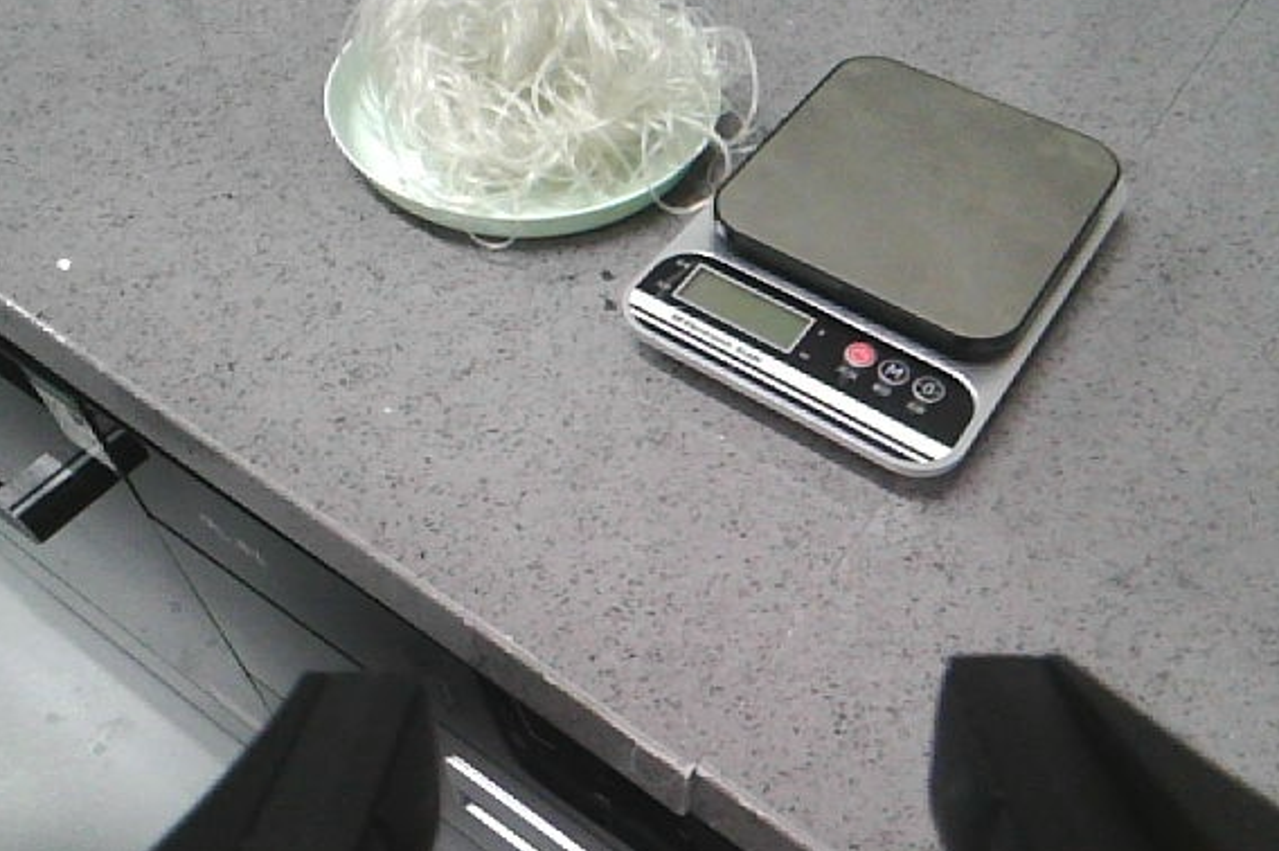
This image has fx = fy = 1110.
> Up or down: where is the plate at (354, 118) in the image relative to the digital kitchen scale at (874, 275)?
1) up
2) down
1) up
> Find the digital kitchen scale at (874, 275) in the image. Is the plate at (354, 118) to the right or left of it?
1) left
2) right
1) left
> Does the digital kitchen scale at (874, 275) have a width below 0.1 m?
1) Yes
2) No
2) No
